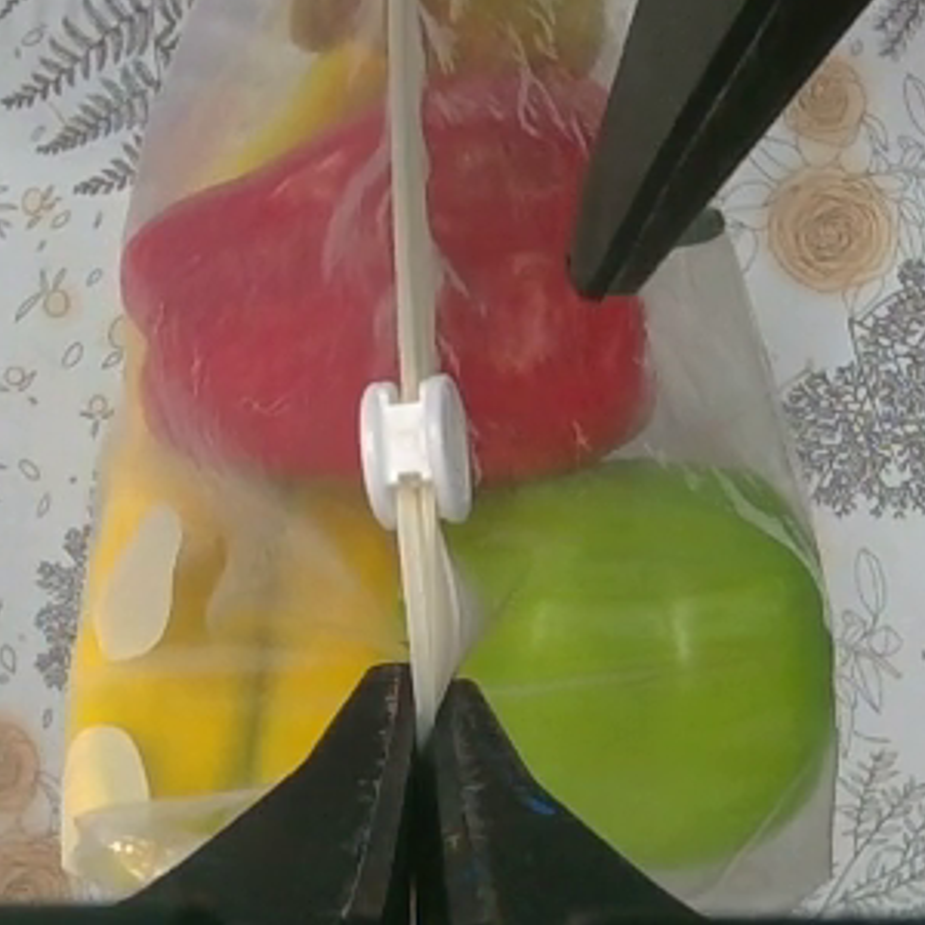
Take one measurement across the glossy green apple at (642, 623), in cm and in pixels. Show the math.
Real span ≈ 6.5 cm
Edges: (625, 462), (670, 867)
Span in pixels = √((670 - 625)² + (867 - 462)²) = 407 px
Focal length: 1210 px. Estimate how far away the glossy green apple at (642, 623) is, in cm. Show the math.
Distance from the camera = focal length × real span / span in pixels = 1210 × 6.5 / 407 = 19.3 cm
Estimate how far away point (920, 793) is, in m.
0.368
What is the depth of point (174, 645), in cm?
19.9
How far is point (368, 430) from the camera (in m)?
0.127
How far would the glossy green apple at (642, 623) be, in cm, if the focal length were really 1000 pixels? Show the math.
Distance from the camera = focal length × real span / span in pixels = 1000 × 6.5 / 407 = 16.0 cm
